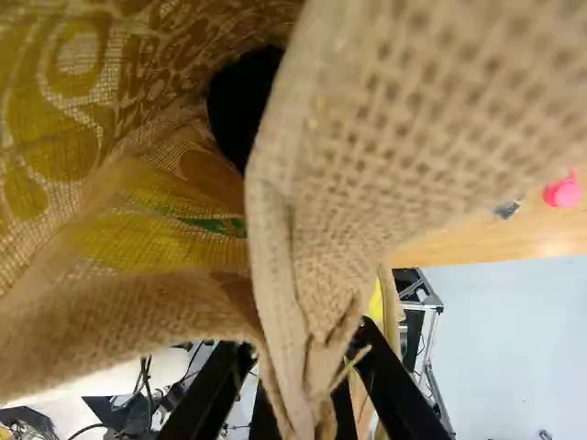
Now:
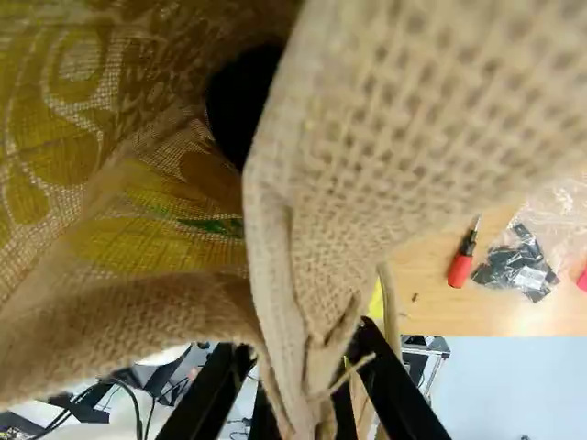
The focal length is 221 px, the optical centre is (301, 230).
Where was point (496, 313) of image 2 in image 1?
[471, 232]
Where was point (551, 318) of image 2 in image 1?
[524, 233]
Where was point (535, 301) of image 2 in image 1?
[504, 213]
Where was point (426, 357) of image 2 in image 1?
[421, 313]
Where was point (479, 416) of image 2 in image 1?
[490, 404]
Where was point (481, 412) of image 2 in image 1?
[492, 400]
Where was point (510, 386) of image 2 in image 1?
[519, 368]
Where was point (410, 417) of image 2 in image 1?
on the gripper
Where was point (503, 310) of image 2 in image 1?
[477, 228]
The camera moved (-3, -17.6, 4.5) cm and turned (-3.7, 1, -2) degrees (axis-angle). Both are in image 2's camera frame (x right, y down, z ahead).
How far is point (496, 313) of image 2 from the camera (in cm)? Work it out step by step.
Same point in image 1: (471, 232)
Lens distortion: small
Corrected for the turn = (471, 232) rotated by (3.7, -1, 2) degrees = (465, 224)
Disparity in y = 224 - 313 = -89 px
Pixels from centre = 224 - 230 = -6 px
Depth = (focal length × move down - pixels from centre × move ahead) / disparity = (221 × (-17.6) - (-6) × 4.5) / (-89) = (-3889.6 - (-27)) / (-89) = -3862.6 / (-89) = 43.4 cm
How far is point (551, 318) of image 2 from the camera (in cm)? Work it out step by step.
Same point in image 1: (524, 233)
Lens distortion: too large to triangulate
Depth by eye ≈ 41.2 cm
